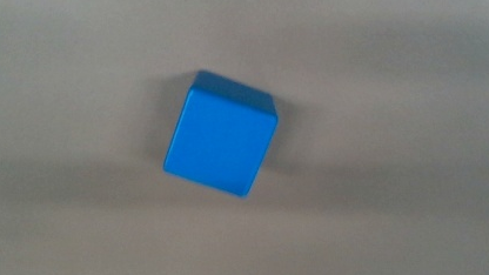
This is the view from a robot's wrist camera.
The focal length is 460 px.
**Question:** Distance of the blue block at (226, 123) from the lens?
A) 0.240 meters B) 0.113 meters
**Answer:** A

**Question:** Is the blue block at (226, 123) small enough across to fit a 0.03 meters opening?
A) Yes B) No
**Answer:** B

